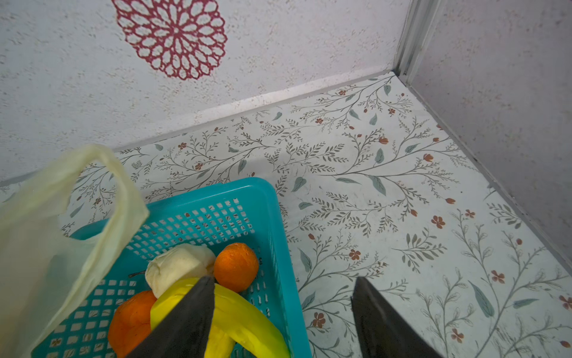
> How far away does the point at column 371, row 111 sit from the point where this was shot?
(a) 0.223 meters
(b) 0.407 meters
(b) 0.407 meters
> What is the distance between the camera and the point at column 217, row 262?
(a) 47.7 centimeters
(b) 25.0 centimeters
(b) 25.0 centimeters
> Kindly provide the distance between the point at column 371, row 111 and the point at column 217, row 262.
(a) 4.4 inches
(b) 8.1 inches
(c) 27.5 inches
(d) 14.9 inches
(d) 14.9 inches
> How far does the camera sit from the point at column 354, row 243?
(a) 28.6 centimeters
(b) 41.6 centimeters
(a) 28.6 centimeters
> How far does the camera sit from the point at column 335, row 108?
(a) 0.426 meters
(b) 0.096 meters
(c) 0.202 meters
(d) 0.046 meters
(a) 0.426 meters
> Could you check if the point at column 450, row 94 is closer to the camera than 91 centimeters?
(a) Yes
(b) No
(a) Yes
